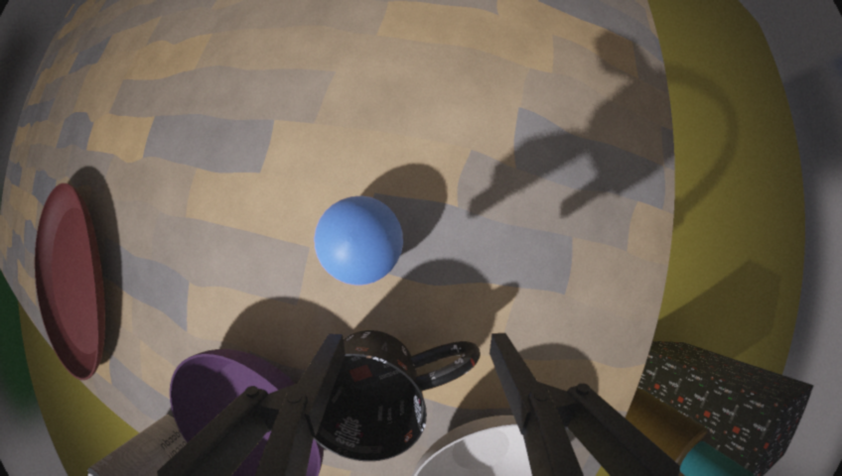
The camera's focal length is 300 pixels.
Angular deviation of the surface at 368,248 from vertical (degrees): 66
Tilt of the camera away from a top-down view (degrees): 2
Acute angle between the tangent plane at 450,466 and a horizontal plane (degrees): 36
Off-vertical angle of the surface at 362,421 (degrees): 5
